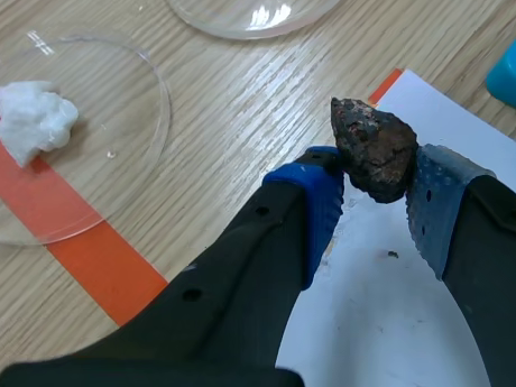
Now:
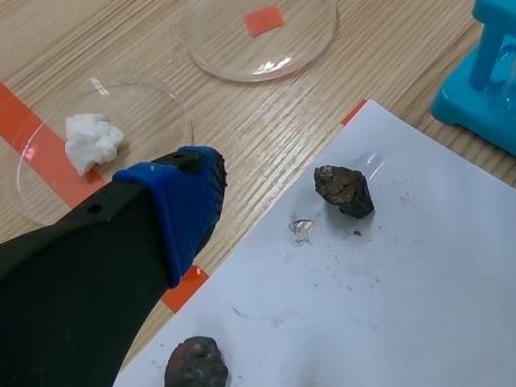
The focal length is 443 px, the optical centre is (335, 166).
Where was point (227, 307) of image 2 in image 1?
hidden
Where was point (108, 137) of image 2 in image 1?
[56, 115]
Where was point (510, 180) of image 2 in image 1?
out of view
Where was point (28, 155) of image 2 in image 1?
out of view
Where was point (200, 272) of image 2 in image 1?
hidden
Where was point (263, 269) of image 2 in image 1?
hidden
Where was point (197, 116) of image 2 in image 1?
[177, 85]
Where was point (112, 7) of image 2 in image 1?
out of view
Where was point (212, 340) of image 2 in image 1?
out of view
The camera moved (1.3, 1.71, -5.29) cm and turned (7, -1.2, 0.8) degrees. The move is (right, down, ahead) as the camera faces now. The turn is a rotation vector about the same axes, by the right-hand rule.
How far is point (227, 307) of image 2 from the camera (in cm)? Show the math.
Same point in image 1: hidden, so can't triangulate
Estimated depth ≈ 18.2 cm
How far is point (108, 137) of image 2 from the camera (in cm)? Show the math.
Same point in image 1: (56, 115)
Lens distortion: small
With the camera's turn undone = (56, 115) rotated by (-7, 1.2, -0.8) degrees = (70, 173)
Shift in x = 70 - 108 = -38 px
Pixels from centre = 70 - 335 = -265 px
Depth = (focal length × move right - pixels from centre × move ahead) / shift = (443 × 1.3 - (-265) × (-5.29)) / (-38) = (575.9 - 1401.85) / (-38) = -825.95 / (-38) = 21.7 cm
